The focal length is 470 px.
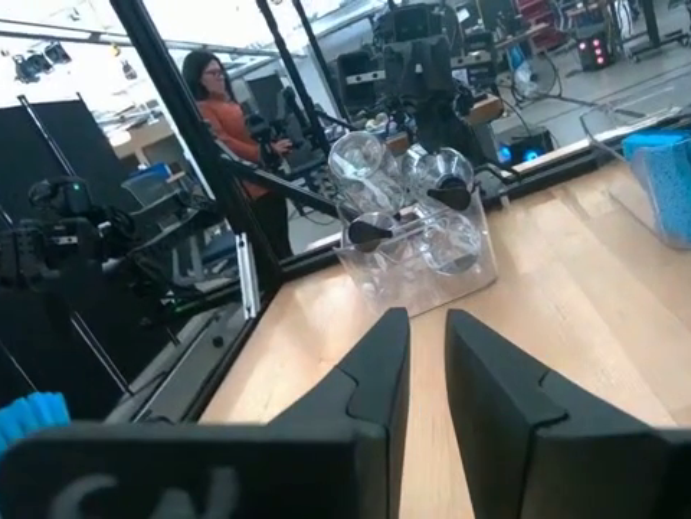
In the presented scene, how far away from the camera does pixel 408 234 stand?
0.49 metres

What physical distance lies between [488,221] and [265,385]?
0.40 meters

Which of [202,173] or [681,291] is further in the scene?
[202,173]

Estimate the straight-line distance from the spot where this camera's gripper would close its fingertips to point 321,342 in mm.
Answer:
463

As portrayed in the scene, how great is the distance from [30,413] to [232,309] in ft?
2.09

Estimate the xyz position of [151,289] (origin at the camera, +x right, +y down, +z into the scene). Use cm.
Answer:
(-37.4, 5.7, 93.1)

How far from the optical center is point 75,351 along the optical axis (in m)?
2.81

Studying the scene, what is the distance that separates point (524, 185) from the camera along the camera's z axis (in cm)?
72.2

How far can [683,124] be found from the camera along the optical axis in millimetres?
657

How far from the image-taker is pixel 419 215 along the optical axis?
19.84 inches

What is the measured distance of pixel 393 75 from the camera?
537 mm

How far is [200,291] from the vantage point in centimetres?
96.8

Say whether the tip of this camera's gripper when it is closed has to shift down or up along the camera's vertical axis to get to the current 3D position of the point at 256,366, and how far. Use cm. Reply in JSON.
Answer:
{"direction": "down", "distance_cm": 11.3}

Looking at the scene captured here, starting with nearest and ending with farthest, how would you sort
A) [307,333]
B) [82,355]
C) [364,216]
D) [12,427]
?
1. [12,427]
2. [364,216]
3. [307,333]
4. [82,355]

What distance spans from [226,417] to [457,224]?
12.54 inches

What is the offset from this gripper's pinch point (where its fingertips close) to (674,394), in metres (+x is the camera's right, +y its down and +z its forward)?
(0.186, 0.066, 0.164)

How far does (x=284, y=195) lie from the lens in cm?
79.4

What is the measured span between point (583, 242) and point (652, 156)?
0.13 m

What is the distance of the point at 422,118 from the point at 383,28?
120 millimetres

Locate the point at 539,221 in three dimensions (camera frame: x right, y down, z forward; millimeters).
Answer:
(261, -52, 603)

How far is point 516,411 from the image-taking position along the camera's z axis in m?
0.06

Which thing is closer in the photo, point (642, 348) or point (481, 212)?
point (642, 348)

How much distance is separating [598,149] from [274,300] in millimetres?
587

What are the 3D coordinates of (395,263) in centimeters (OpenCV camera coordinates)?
(5.6, 0.4, 50.7)

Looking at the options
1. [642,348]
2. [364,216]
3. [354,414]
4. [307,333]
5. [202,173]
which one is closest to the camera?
[354,414]

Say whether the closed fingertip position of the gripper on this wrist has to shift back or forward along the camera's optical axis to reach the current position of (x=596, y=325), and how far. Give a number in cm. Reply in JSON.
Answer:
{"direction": "forward", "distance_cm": 25.7}

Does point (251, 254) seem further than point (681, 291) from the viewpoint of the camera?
Yes
